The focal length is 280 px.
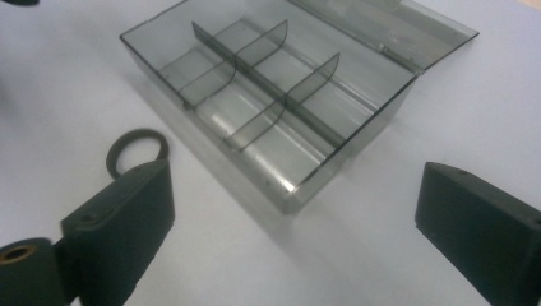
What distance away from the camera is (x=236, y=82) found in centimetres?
24.1

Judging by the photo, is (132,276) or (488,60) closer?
(132,276)

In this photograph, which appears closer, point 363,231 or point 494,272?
point 494,272

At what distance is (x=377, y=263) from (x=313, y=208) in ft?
0.164

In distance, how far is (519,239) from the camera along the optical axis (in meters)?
0.061

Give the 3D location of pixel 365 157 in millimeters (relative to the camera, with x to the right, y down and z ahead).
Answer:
(69, 3, 201)

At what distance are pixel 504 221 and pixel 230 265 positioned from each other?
0.142 metres

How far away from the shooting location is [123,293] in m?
0.065

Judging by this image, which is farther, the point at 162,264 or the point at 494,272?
the point at 162,264

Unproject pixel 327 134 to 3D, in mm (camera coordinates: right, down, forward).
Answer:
(44, -14, 211)

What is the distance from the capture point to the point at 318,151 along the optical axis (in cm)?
20.5

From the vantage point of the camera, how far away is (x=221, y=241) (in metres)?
0.177

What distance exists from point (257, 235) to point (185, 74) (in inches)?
6.20

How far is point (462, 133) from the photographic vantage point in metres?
0.208

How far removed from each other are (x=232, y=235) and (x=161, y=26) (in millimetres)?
177

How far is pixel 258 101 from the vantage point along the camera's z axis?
0.230 metres

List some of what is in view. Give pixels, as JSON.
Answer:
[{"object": "ring", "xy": [135, 148]}]

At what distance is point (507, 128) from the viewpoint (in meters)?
0.208
